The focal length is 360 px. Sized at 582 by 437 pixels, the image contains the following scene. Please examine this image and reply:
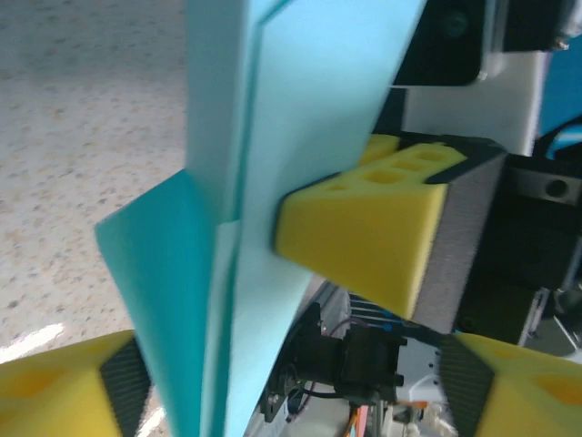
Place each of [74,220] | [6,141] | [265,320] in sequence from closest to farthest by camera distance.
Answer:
[265,320] < [6,141] < [74,220]

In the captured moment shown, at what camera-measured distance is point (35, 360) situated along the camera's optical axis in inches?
2.85

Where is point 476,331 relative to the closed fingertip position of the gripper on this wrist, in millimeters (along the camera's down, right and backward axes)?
(6, 64, -31)

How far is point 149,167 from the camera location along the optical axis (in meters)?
0.248

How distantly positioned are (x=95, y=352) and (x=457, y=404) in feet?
0.275

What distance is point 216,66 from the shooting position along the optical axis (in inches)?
2.87

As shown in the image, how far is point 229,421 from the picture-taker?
0.310 feet

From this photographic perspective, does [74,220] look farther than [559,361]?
Yes

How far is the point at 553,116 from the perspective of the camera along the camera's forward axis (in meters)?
0.541

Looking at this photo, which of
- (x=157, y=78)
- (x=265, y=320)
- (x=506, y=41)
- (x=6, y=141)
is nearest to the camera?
(x=265, y=320)

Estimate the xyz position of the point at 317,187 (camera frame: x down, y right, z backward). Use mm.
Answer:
(-8, 7, -89)

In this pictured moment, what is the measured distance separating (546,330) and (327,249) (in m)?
0.195

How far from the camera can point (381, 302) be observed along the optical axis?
0.085 metres

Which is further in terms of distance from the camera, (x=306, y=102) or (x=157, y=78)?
(x=157, y=78)

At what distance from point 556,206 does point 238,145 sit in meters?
0.108

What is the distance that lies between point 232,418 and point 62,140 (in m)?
0.173

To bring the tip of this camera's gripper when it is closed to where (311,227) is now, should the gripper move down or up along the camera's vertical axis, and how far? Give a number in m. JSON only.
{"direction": "up", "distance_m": 0.032}

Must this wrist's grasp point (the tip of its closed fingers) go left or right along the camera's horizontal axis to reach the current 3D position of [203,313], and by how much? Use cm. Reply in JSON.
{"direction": "left", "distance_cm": 2.2}

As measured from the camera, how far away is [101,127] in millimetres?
212

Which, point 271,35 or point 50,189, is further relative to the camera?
point 50,189

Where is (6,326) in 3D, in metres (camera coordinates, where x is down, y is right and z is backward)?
(0.052, -0.137, -0.170)

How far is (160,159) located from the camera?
0.846ft

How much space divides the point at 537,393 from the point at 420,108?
112mm

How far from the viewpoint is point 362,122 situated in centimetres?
10.0

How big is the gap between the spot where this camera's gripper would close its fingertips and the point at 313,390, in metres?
0.483

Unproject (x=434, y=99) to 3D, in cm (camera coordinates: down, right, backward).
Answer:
(-4.7, 5.7, -14.1)
